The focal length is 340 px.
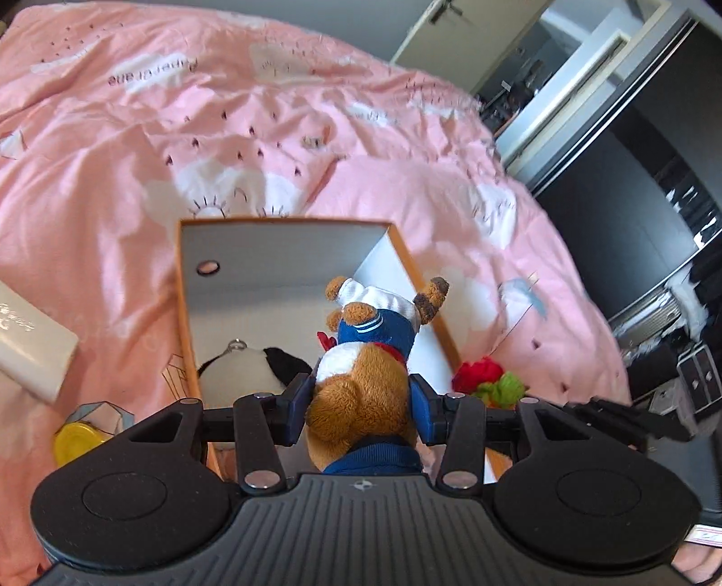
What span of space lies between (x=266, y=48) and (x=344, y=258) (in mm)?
662

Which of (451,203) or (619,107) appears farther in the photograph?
(619,107)

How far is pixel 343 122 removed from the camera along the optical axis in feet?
2.130

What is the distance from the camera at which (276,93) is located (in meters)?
0.591

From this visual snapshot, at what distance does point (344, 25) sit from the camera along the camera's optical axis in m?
1.478

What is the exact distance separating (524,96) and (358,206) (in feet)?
15.187

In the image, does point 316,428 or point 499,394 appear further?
point 499,394

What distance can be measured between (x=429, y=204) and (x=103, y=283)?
44.7 cm

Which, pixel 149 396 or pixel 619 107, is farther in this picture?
pixel 619 107

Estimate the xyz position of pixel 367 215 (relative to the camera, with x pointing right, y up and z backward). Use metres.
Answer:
(0.009, 0.116, -0.449)

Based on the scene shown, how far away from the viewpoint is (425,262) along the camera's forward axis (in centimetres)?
43.2

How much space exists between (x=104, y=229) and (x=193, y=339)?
15.1 cm

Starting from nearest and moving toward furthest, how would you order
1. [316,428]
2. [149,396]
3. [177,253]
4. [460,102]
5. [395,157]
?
[316,428] → [177,253] → [149,396] → [395,157] → [460,102]

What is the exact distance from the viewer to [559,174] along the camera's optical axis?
1.736 meters

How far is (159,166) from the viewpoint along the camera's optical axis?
1.108ft

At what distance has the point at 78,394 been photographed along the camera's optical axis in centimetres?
21.0

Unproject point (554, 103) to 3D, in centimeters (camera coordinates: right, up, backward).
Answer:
(183.2, 186.6, -239.5)

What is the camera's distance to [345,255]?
37.7 cm

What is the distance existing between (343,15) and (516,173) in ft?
4.910

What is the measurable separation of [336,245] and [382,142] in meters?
0.459

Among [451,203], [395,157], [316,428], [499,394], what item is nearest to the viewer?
[316,428]

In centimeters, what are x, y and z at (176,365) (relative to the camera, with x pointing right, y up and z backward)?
(-17.3, -6.1, -28.0)

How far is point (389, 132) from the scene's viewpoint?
73.0cm
